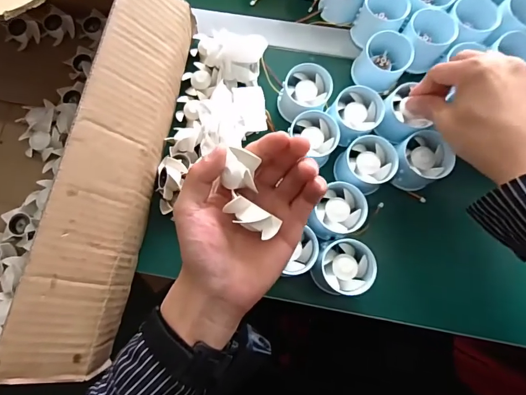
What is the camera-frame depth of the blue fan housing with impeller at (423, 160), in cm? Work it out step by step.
Edge pixels: (398, 160), (455, 160)
Actual size across the view: about 6.1 cm
Size in the image = 455 - 398 = 57 px
Focal length: about 380 px
Depth = focal length * actual size / size in the image = 380 * 6.1 / 57 = 40.7 cm
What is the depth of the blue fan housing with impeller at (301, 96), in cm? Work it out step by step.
Edge pixels: (292, 68), (292, 121)
Actual size across the view: about 6.0 cm
Size in the image = 121 - 68 = 53 px
Depth = focal length * actual size / size in the image = 380 * 6.0 / 53 = 43.0 cm
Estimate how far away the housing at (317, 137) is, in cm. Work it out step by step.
Edge pixels: (298, 114), (334, 150)
Actual size across the view: about 5.5 cm
Size in the image = sqrt((334 - 298)^2 + (150 - 114)^2) = 51 px
Depth = focal length * actual size / size in the image = 380 * 5.5 / 51 = 41.0 cm
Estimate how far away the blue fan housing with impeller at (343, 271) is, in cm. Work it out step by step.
Edge pixels: (311, 270), (377, 269)
Actual size across the view: about 6.7 cm
Size in the image = sqrt((377 - 311)^2 + (270 - 269)^2) = 66 px
Depth = focal length * actual size / size in the image = 380 * 6.7 / 66 = 38.6 cm
